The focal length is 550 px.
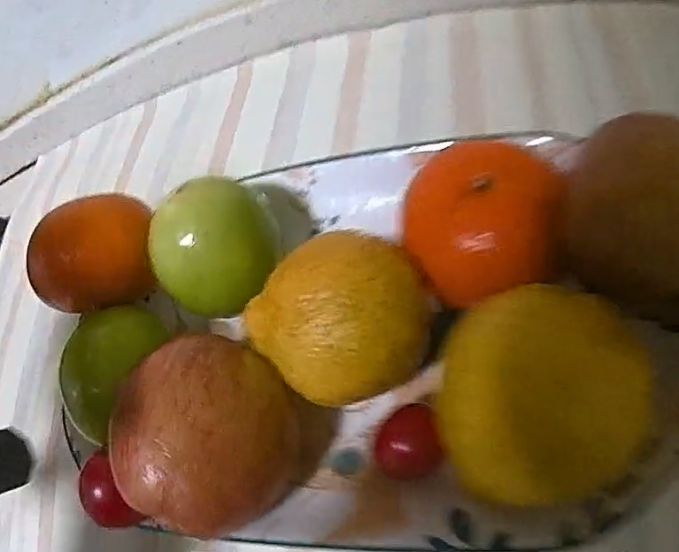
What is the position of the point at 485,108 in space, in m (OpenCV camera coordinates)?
(0.069, -0.087, 0.261)

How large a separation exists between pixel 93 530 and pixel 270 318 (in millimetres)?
158

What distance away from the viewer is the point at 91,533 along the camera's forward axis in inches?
9.02

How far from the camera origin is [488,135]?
0.25 m

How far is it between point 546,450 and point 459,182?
9.0cm

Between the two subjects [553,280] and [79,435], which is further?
[79,435]

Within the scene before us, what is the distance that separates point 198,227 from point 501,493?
0.14 meters

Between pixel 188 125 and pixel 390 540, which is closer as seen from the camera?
pixel 390 540

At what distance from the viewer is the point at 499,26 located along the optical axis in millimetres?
291

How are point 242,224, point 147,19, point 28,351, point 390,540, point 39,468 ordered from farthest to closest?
point 147,19, point 28,351, point 39,468, point 242,224, point 390,540

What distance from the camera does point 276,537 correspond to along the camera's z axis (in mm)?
165

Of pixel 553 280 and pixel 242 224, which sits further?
pixel 242 224

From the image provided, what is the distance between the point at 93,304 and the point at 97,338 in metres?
0.02

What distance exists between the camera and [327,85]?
31.3 centimetres

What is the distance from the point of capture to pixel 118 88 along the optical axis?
0.38 m

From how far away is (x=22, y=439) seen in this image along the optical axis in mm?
153

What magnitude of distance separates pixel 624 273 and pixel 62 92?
42.1 cm

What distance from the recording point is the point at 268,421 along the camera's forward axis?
0.16 m

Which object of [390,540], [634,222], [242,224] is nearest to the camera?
[634,222]

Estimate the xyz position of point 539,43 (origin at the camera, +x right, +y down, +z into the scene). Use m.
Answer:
(0.103, -0.135, 0.273)

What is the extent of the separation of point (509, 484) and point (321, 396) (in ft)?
0.21

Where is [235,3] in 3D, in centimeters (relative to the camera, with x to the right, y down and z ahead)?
(-7.2, -18.4, 32.9)

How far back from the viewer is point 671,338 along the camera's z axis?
6.27 inches
